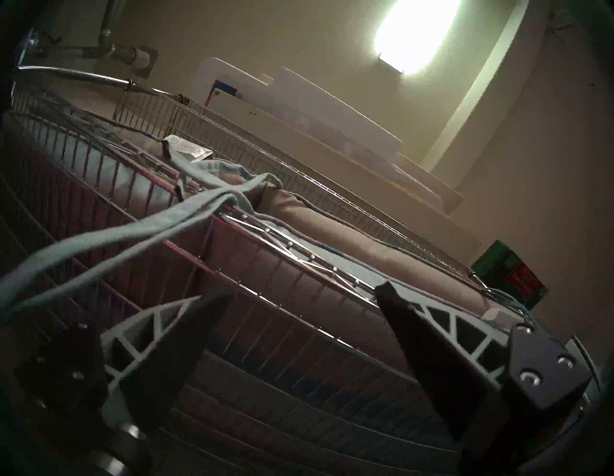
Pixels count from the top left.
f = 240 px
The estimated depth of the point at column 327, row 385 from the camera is 22.0 cm.
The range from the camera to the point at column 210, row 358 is 22.9 cm.
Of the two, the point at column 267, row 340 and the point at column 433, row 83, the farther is the point at column 433, row 83.
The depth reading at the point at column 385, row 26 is 156.6 cm.
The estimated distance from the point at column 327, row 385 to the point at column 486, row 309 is 31.4 cm.
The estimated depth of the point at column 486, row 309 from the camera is 35.1 cm.
